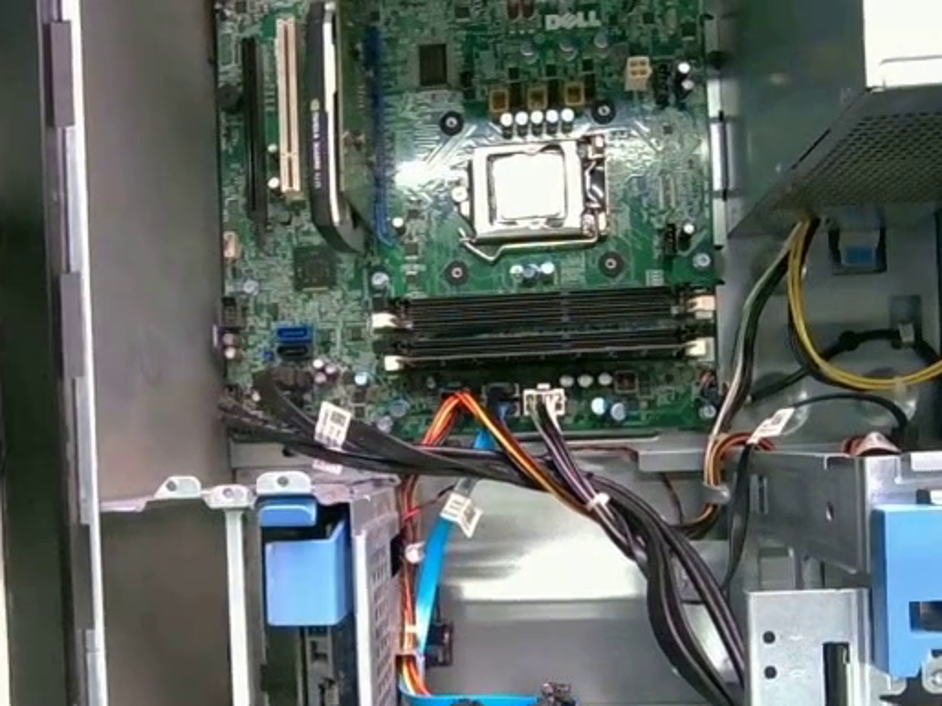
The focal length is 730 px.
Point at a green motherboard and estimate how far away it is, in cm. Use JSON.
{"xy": [468, 182], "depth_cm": 35.7}
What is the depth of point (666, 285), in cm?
34.9
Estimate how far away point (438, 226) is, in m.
0.360
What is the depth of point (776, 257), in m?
0.352
